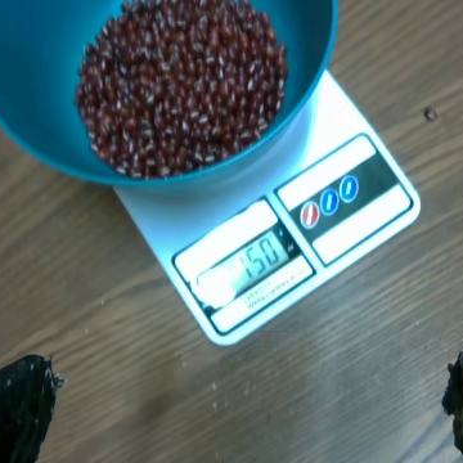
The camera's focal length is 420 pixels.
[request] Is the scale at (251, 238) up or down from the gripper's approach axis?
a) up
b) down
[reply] b
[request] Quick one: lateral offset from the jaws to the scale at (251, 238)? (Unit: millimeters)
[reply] 3 millimetres left
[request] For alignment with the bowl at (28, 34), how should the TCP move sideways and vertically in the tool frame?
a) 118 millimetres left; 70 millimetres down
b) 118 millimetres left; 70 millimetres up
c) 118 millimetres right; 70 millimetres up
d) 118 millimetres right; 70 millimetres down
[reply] b
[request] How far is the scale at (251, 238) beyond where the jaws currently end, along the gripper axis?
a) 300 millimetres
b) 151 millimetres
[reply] b
